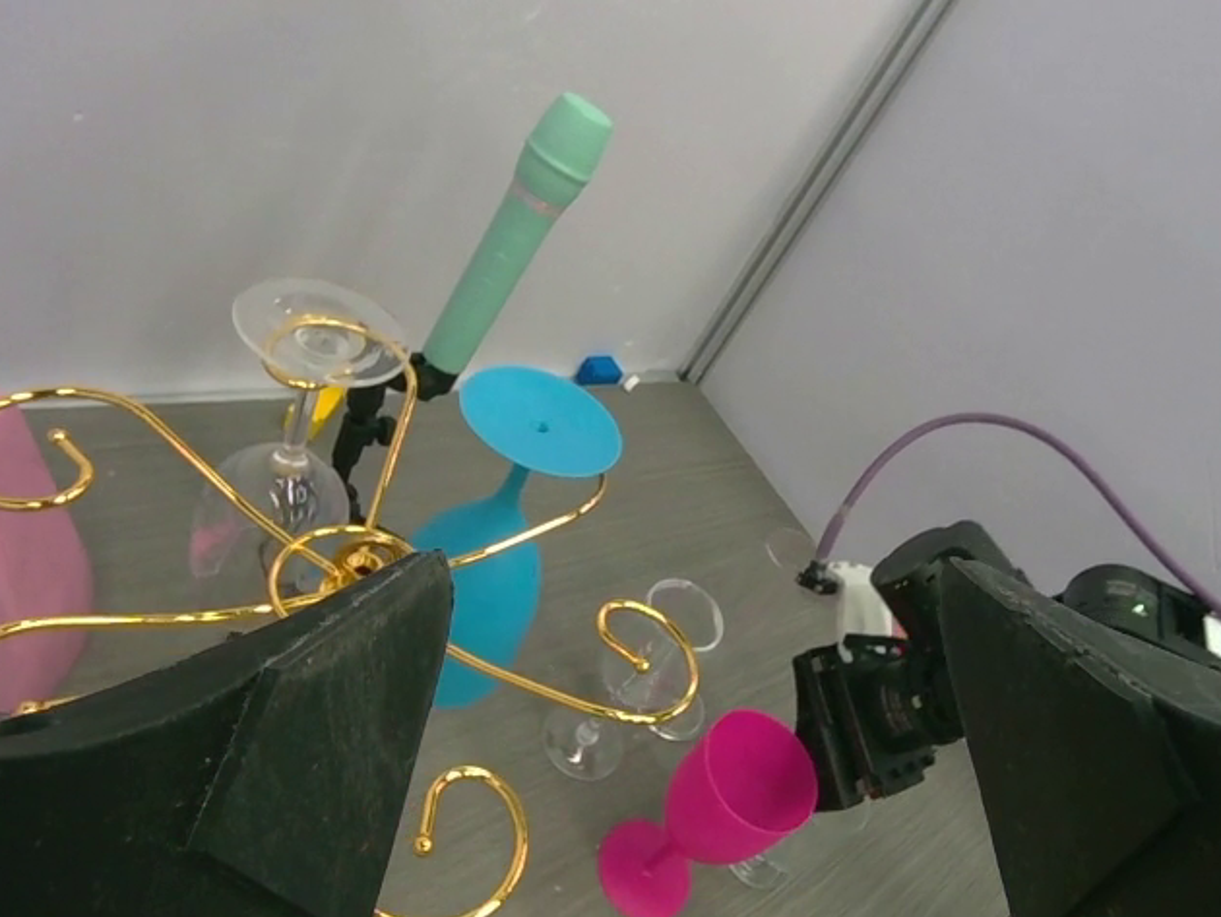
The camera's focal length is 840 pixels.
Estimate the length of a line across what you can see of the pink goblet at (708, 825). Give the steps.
True size ≈ 6.4 cm
Opposite edges: (671, 780), (739, 862)
Size in pixels = √((739 − 671)² + (862 − 780)²) = 107 px
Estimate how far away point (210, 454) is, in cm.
68.0
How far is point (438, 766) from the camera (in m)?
0.597
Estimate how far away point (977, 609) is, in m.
0.129
